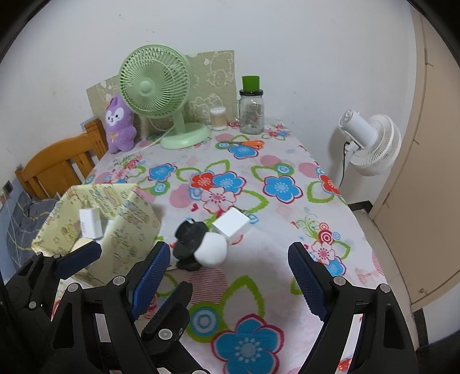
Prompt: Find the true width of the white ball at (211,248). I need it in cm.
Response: roughly 4.0cm

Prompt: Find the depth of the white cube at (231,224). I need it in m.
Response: About 0.262m from the camera.

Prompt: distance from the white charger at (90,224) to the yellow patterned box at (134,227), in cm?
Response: Looks like 12.9cm.

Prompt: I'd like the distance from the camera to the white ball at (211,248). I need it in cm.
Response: It's 23.1cm away.

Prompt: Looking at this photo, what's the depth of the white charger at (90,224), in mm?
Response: 252mm from the camera.

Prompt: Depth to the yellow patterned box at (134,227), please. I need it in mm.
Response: Depth: 219mm.

